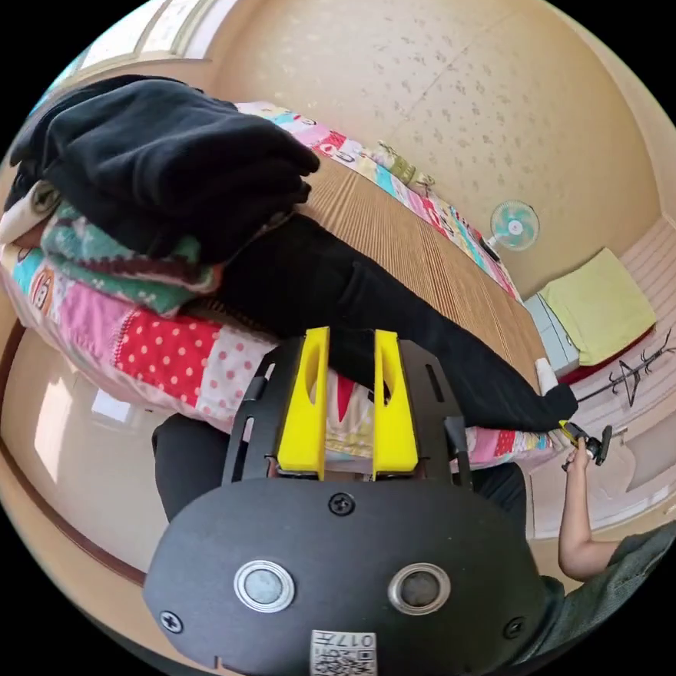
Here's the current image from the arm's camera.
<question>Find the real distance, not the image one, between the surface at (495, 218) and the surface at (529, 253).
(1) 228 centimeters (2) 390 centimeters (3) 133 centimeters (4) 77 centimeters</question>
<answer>4</answer>
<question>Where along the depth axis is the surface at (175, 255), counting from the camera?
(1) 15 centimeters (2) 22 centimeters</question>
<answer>1</answer>
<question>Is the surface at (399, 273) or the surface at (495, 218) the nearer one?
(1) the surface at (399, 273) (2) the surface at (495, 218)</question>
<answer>1</answer>
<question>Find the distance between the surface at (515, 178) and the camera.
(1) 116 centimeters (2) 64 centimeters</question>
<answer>1</answer>
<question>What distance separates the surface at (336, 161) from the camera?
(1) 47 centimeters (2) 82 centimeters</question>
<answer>2</answer>
